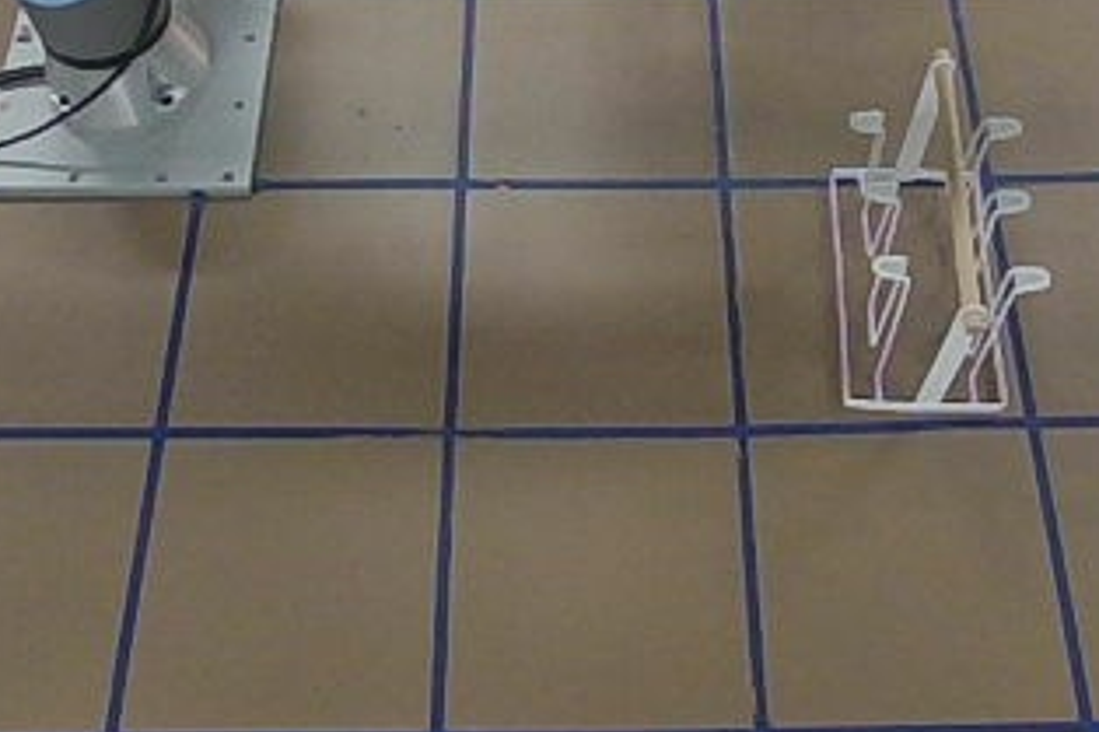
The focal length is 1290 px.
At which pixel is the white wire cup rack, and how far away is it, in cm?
(922, 292), 111.8 cm
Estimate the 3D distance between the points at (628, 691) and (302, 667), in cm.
24.6
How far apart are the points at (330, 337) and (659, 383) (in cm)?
28.4
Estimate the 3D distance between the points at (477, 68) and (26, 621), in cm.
61.9
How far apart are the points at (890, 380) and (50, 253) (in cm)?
74.2
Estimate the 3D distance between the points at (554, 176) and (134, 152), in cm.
38.6
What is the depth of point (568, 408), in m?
1.075
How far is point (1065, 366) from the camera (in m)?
1.087
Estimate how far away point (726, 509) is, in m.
1.028
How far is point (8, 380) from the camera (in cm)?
108.8
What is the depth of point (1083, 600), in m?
0.992
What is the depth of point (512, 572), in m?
1.006
